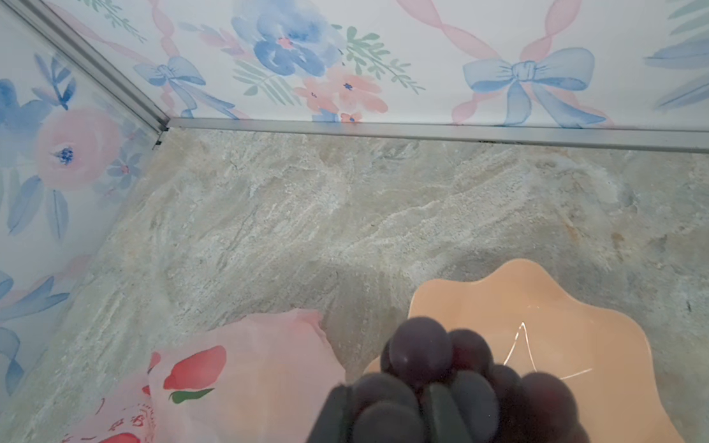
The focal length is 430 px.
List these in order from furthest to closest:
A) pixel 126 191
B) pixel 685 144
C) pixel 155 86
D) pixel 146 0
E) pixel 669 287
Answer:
pixel 126 191 > pixel 155 86 > pixel 146 0 > pixel 685 144 > pixel 669 287

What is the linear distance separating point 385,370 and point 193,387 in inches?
11.75

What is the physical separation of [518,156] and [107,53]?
0.68 meters

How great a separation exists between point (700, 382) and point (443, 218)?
27.9cm

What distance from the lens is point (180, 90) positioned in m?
0.76

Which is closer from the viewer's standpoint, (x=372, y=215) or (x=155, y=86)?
(x=372, y=215)

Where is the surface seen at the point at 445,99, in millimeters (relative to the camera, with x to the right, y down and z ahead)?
(123, -154, 554)

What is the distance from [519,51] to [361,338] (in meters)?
0.35

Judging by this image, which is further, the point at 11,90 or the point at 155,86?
the point at 155,86

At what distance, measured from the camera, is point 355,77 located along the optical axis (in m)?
0.57

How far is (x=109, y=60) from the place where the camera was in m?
0.75

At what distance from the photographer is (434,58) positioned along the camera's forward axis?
0.50 meters

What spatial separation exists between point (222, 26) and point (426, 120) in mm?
304

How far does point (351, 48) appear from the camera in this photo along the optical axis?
532 mm

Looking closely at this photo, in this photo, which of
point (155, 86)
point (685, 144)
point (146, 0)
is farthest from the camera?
point (155, 86)

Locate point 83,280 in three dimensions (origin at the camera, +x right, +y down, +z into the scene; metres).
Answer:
(-0.416, 0.078, 0.724)

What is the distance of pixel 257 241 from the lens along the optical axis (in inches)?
24.38

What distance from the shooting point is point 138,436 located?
0.37 m

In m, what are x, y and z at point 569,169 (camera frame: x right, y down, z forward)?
(0.254, -0.058, 0.481)

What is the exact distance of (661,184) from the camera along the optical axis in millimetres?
433

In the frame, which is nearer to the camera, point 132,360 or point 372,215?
point 372,215

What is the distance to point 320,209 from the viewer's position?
1.965ft

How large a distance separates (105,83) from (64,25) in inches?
3.99
